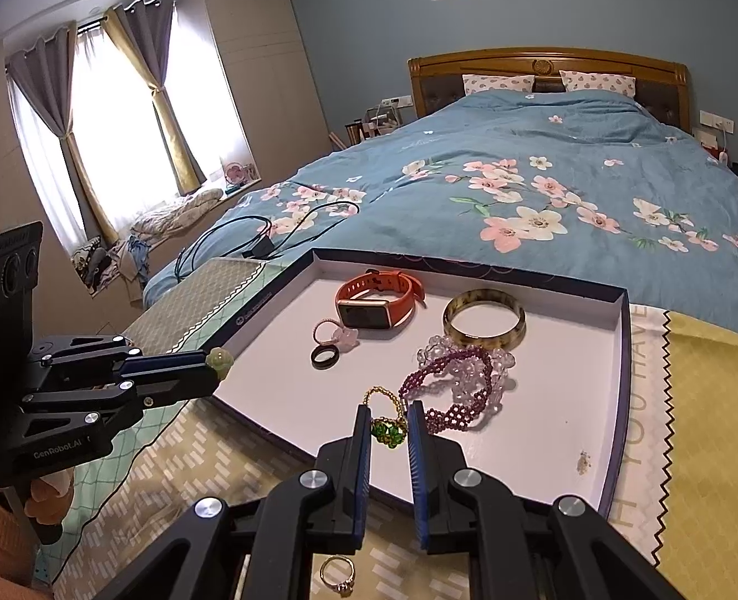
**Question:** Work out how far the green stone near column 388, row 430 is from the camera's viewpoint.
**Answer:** 12.5 centimetres

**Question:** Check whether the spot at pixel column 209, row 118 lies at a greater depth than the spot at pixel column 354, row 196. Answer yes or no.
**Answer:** yes

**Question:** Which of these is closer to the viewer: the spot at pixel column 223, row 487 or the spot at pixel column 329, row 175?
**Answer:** the spot at pixel column 223, row 487

